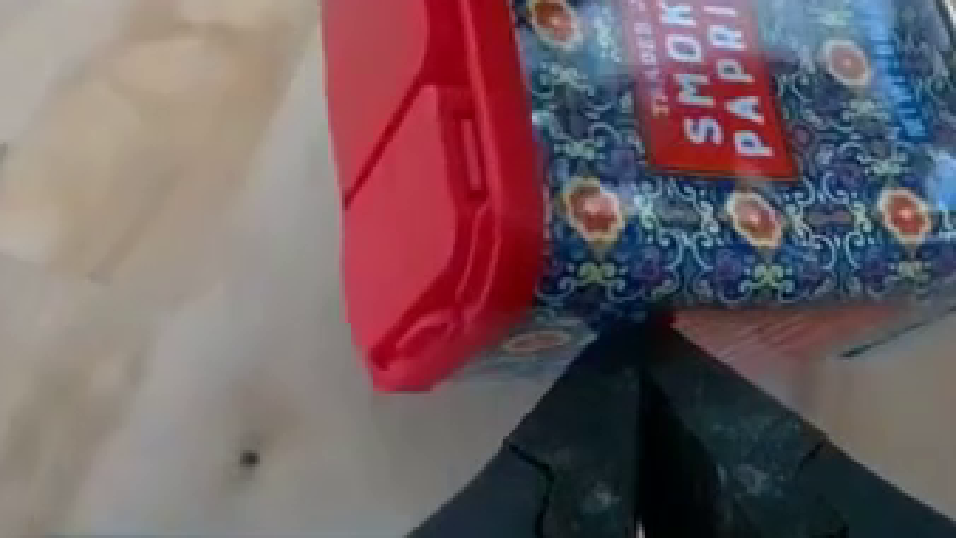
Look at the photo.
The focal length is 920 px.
Shift needed to aim at the blue patterned smoked paprika tin at (762, 114), excluding any forward motion? A rough figure will do. Right by 0.02 m, up by 0.03 m
What's the image-vertical offset of the red lid at (434, 114) from the gripper's line in the wrist camera? A rough figure will do. Up by 0.03 m
Along the tool's pointing axis, how far past the tip is the blue patterned smoked paprika tin at (762, 114)? A rough figure will do. 0.01 m
I need to center on the red lid at (434, 114). Shift left or right? Left
Say the depth of the red lid at (434, 114). A rough figure will do. 0.10 m
